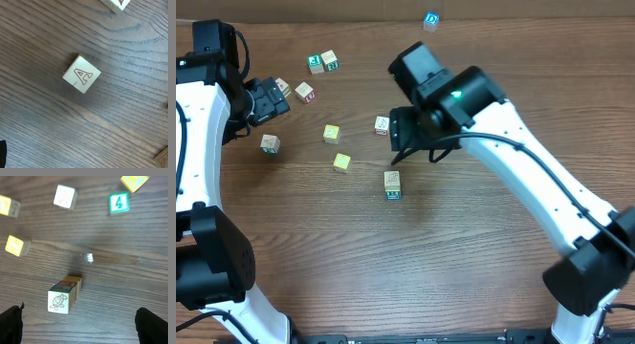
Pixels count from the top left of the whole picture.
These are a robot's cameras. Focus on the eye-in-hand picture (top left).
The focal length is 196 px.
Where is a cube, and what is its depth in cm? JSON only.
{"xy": [81, 74], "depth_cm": 20.7}
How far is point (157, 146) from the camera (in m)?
0.260
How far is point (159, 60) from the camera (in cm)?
24.0
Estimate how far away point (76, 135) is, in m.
0.251
